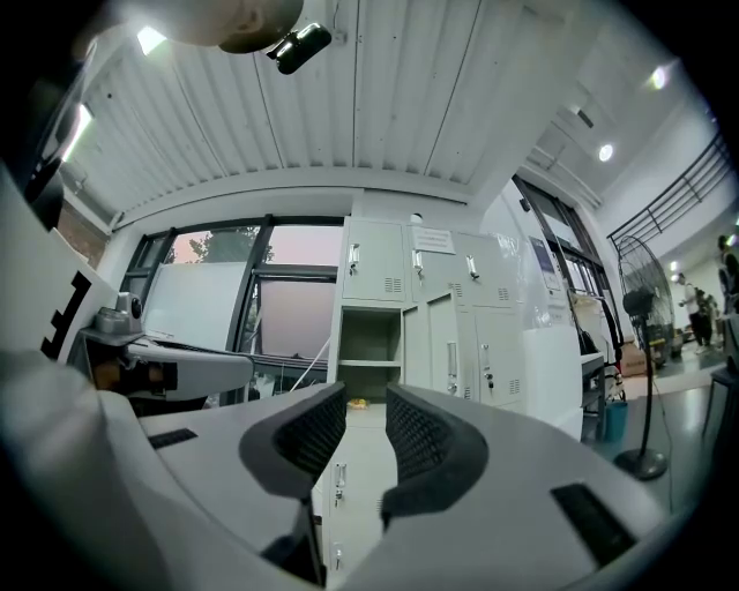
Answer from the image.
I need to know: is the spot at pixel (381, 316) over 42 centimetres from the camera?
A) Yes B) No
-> A)
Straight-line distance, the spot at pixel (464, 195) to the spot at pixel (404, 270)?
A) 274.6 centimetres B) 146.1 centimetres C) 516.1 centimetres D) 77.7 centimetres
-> B)
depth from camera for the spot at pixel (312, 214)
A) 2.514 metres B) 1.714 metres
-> B)
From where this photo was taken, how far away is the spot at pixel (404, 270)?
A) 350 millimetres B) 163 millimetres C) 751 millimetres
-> C)
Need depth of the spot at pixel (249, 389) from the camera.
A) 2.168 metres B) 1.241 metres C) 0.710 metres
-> B)
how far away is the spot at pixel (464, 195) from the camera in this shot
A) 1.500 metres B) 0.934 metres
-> A)
